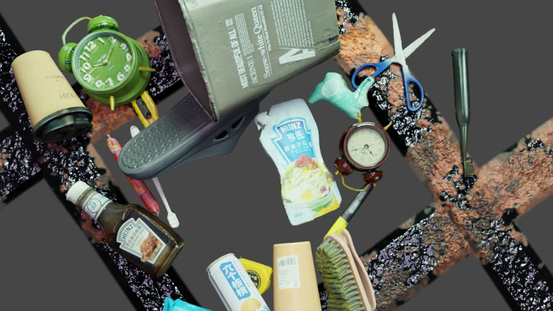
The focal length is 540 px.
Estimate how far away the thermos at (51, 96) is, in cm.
85.0
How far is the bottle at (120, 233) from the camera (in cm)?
86.0
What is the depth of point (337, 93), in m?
0.87
